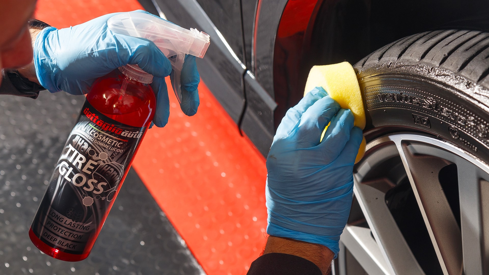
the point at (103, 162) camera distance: 0.486 m.
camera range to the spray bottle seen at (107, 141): 0.482 m.
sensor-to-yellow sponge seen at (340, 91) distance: 0.508 m.
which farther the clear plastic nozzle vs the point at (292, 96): The point at (292, 96).
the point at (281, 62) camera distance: 0.586 m.
